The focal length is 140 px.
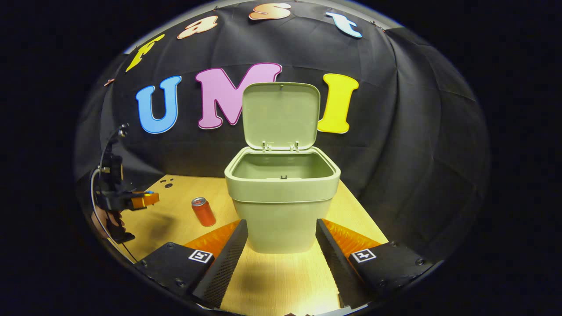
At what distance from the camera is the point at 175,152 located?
602mm

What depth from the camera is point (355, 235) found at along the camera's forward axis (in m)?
0.10

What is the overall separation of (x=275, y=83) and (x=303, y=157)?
0.24 metres

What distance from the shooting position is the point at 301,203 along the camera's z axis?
0.22 metres

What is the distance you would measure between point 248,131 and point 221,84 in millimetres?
304

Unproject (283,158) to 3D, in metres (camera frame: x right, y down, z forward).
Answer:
(0.008, -0.015, 0.401)

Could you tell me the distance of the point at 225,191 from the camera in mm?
655

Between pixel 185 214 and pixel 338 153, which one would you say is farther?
pixel 338 153

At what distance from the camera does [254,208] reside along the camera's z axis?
0.23m

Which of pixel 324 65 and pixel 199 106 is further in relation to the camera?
pixel 199 106

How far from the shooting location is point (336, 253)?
76mm

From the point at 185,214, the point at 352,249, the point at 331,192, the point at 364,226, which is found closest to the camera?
the point at 352,249

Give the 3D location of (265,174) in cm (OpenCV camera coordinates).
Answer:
(-4.6, 4.0, 43.2)

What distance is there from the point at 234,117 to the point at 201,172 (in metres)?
0.43

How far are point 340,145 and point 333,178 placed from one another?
0.48 m

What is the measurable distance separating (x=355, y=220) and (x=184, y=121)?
855 millimetres

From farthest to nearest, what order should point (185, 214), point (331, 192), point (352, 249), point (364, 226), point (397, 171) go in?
point (397, 171), point (185, 214), point (364, 226), point (331, 192), point (352, 249)

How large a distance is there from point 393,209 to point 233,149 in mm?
922

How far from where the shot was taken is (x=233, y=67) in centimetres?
39.8

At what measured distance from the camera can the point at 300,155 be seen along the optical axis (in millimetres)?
391

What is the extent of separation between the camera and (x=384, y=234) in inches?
22.86

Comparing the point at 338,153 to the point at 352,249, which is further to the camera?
the point at 338,153

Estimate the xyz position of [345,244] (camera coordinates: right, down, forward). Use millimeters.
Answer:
(50, 71, 83)
